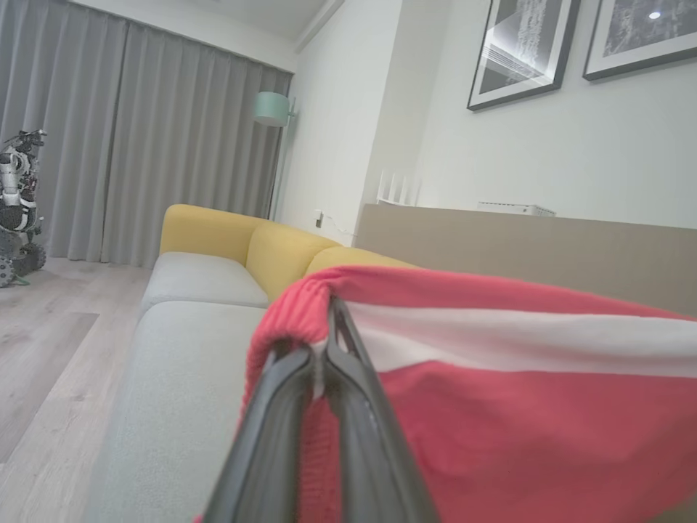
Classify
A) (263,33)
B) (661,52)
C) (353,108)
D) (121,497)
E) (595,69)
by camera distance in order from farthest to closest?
(263,33) > (353,108) > (595,69) > (661,52) > (121,497)

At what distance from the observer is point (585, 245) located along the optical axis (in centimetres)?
85.2

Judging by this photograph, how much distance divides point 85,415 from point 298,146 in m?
2.419

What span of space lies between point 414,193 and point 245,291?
0.997m

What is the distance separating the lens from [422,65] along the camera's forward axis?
1.848m

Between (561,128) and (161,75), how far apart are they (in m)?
3.091

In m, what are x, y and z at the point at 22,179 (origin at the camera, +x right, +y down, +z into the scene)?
(-1.990, -0.507, 1.966)

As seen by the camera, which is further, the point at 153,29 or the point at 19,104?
the point at 153,29

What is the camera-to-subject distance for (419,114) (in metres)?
1.880

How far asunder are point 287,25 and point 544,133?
2.716m

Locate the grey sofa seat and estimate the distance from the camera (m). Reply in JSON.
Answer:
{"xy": [192, 342], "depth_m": 0.944}

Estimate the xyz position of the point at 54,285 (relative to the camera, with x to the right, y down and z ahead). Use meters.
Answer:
(-1.899, 0.154, 2.098)

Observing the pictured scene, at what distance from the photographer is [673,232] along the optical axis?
2.324 ft

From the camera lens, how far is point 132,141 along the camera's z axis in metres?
2.920

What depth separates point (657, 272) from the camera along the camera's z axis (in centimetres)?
72.0

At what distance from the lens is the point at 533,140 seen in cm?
134.6

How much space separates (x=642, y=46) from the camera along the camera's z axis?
41.32 inches

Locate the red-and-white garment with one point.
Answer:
[540,436]

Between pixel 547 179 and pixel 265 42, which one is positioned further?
pixel 265 42
